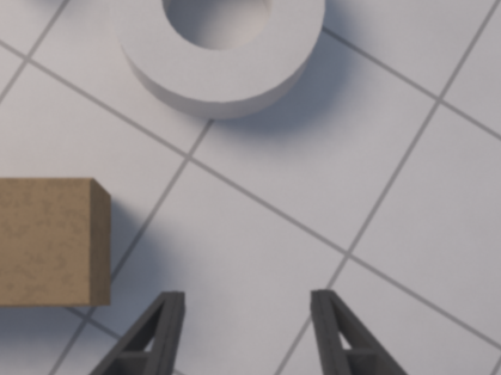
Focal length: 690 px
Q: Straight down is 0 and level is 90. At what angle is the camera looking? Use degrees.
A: 10
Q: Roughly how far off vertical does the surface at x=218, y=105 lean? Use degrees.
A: 2
